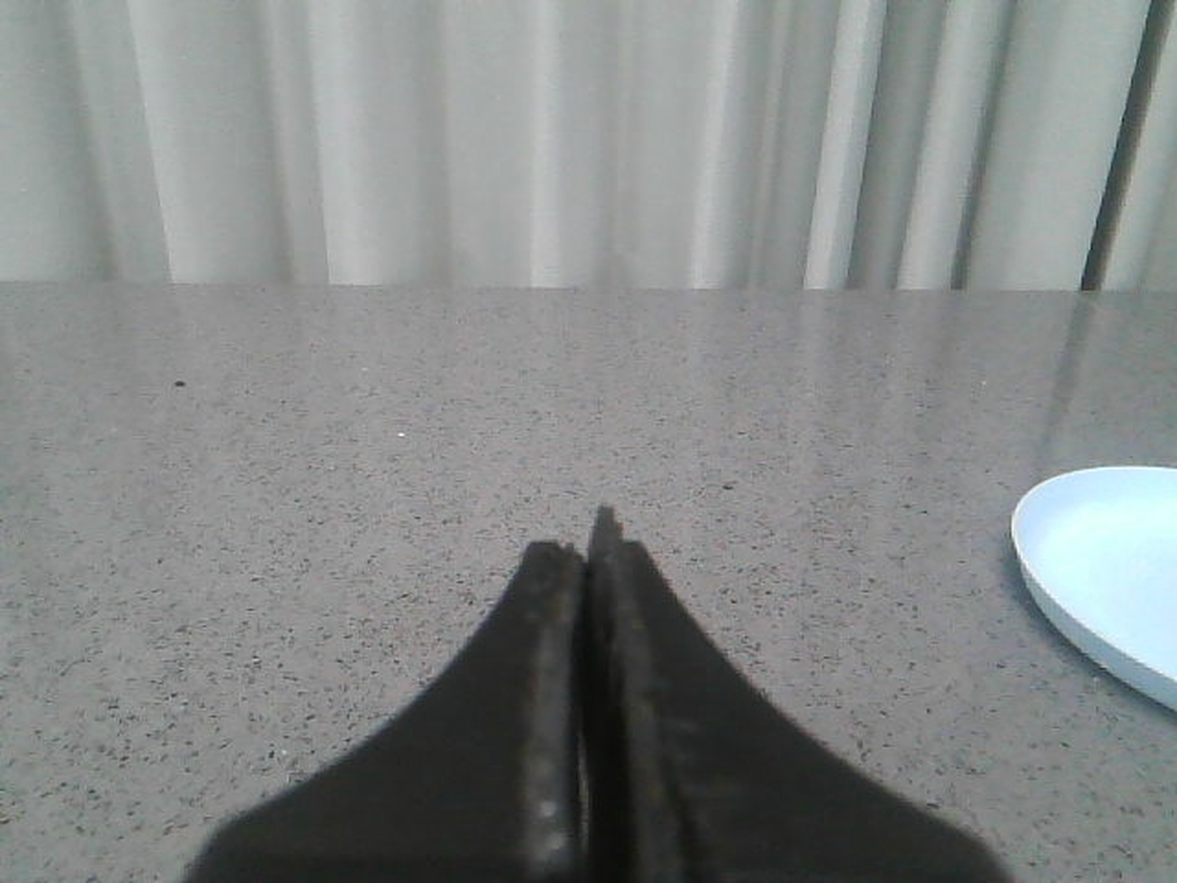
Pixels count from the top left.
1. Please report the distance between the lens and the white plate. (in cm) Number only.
41.9
